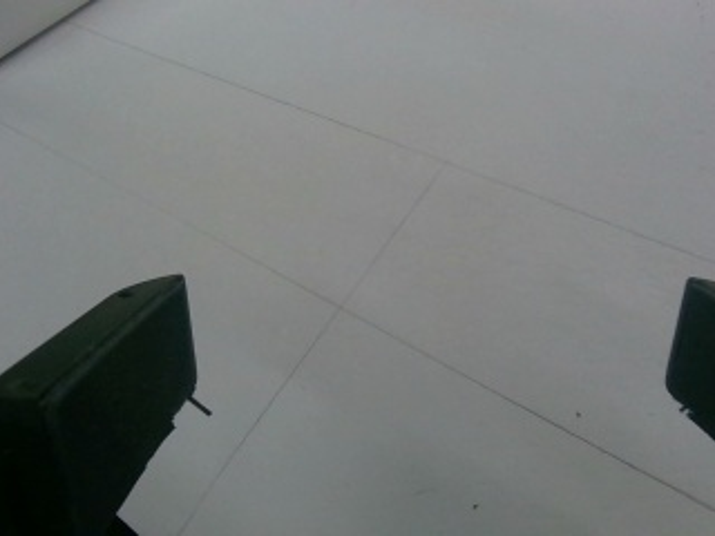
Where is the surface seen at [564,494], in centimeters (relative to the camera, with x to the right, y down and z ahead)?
(7.0, 7.6, 15.9)

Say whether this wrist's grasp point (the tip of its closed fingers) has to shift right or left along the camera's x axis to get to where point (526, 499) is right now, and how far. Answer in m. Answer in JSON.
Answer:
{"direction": "right", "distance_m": 0.042}

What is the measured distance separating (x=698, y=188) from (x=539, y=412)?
130 millimetres

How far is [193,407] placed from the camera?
19.7cm

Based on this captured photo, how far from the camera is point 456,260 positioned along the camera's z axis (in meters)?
0.213

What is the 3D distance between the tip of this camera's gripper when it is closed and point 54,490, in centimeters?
7.6

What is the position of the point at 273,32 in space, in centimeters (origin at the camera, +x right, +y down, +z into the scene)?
(-5.5, -15.6, 32.4)

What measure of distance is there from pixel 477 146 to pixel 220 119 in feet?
0.488

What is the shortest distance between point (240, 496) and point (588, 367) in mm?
137

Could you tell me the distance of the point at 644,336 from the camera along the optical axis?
7.15 inches

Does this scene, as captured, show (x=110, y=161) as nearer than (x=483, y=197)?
No

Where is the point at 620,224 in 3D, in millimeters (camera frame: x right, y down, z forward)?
(116, -19, 208)

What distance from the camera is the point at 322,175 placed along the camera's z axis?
9.90 inches

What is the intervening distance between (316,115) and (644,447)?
0.733ft

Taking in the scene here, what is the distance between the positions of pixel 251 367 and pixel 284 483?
0.048 meters

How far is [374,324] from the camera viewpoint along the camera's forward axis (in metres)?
0.204

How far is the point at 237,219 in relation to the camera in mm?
245

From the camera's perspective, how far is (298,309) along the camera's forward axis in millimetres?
213

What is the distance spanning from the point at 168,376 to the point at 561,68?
26.6 cm

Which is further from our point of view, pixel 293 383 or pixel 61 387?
pixel 293 383

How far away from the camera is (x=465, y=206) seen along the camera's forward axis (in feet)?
0.744

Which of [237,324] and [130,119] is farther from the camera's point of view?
[130,119]

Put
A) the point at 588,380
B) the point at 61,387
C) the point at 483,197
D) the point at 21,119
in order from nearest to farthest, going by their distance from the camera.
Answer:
the point at 61,387 → the point at 588,380 → the point at 483,197 → the point at 21,119

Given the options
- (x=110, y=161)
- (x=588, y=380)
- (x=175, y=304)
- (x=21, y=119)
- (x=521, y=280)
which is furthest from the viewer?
(x=21, y=119)

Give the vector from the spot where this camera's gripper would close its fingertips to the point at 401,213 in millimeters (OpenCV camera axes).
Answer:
(6, -32, 119)

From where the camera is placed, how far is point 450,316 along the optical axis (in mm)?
200

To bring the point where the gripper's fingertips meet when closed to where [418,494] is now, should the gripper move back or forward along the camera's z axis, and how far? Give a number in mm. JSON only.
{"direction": "forward", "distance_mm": 56}
